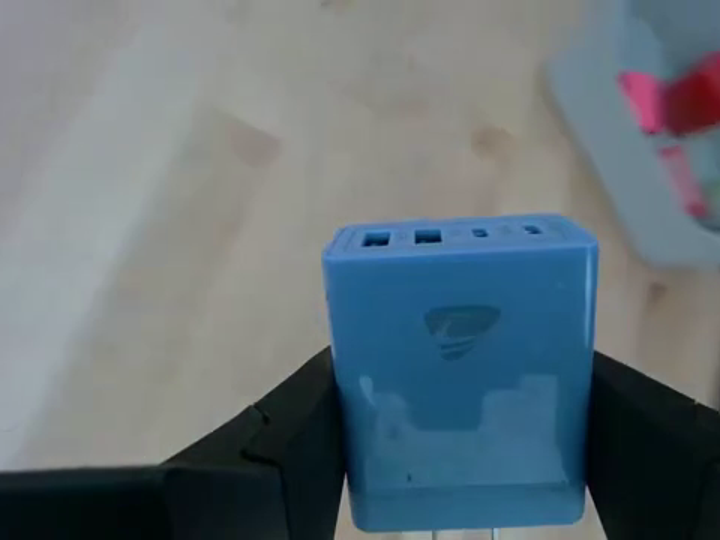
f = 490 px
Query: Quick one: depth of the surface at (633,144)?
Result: About 290 millimetres.
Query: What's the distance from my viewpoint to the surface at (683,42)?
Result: Maybe 349 millimetres.
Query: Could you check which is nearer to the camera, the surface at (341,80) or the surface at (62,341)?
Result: The nearer one is the surface at (62,341).
